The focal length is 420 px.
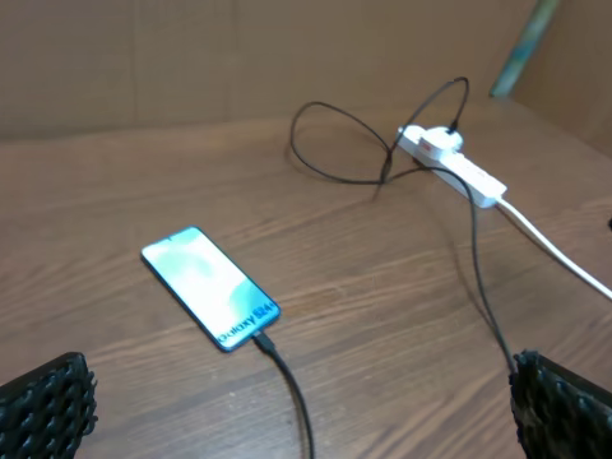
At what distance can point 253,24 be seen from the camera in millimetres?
626

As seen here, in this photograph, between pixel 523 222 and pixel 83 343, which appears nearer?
pixel 83 343

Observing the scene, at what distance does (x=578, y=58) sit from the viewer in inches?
35.56

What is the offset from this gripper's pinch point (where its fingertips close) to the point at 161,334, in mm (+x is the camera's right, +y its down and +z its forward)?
(-133, 66, 292)

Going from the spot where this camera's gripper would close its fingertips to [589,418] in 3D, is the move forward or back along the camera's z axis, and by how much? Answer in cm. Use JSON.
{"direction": "back", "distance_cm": 2.6}

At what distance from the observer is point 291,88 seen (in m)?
0.734

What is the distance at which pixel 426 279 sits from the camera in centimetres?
51.0

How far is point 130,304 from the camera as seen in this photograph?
40.6 cm

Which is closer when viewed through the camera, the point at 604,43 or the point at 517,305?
the point at 517,305

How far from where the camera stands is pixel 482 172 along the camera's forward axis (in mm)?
679

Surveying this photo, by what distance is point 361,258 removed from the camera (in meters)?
0.517

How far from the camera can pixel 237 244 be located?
1.621 ft

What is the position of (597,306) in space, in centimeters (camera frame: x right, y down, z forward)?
(36.7, 9.7, 53.1)

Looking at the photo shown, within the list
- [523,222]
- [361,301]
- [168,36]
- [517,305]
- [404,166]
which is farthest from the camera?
[404,166]

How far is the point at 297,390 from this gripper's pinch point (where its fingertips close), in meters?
0.292

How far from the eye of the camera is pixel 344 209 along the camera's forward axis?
58.1 cm

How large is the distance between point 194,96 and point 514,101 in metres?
0.784

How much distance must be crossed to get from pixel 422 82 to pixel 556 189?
0.339 metres

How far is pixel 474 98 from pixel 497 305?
65.5 centimetres

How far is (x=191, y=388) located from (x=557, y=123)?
985mm

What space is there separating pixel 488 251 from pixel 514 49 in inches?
24.16

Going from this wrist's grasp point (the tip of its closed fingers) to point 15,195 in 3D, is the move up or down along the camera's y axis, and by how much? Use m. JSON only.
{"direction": "up", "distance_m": 0.075}

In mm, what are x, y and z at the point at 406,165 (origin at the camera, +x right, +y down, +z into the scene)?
(168, -108, 706)

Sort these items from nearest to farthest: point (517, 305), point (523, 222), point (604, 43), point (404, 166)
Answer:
point (517, 305) → point (523, 222) → point (404, 166) → point (604, 43)

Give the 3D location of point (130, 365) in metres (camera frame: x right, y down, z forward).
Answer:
(-0.155, 0.120, 0.360)

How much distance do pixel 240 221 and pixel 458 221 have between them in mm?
318
